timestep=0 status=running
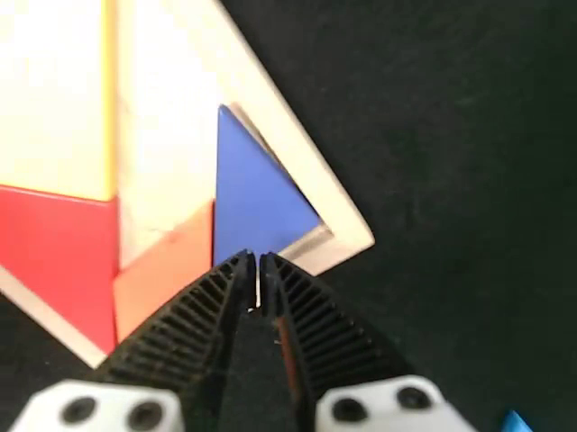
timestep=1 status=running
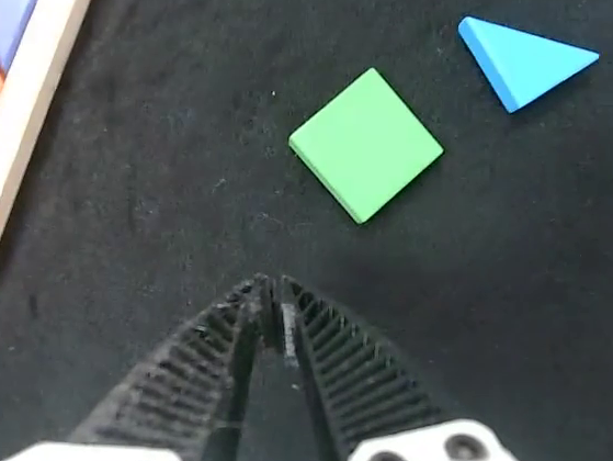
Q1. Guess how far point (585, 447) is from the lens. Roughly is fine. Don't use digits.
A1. one hundred sixty-eight millimetres

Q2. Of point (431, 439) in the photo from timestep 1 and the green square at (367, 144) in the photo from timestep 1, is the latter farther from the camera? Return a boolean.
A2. true

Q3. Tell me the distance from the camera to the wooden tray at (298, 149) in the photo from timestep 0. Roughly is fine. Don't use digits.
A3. one hundred thirty-two millimetres

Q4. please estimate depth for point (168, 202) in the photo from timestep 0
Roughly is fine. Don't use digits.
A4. one hundred forty-one millimetres

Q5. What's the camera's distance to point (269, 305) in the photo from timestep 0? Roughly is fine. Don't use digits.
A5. one hundred nineteen millimetres

